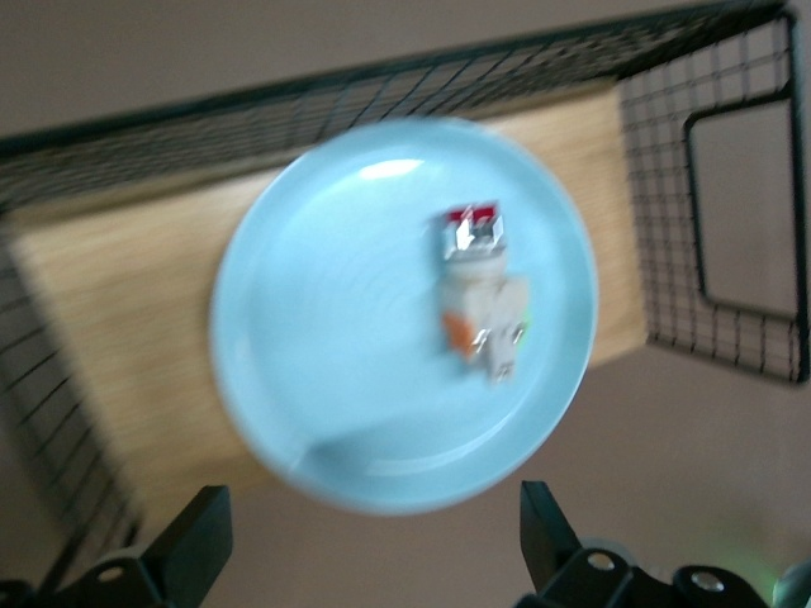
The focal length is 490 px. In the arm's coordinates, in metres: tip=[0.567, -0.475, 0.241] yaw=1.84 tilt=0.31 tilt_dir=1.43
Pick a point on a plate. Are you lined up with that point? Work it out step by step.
Plate: pixel (347, 392)
Spot straight below the gripper: (342, 404)
Offset right in the picture ≈ 0.004 m
Offset up in the picture ≈ 0.005 m
Picture right, in the arm's axes = (cos(yaw), sin(yaw)) = (cos(1.84), sin(1.84)) = (-0.266, 0.964)
Picture up, in the arm's axes = (-sin(yaw), cos(yaw)) = (-0.964, -0.266)
Move = offset right × picture right + offset up × picture up = 0.004 × (-0.266, 0.964) + 0.005 × (-0.964, -0.266) = (-0.006, 0.003) m
Target = tip + move = (0.567, -0.475) + (-0.006, 0.003) = (0.561, -0.472) m
Length of the move = √((-0.006)² + 0.003²) = 0.007 m
Lined up (within 0.02 m)? 0.007 < 0.02, so yes
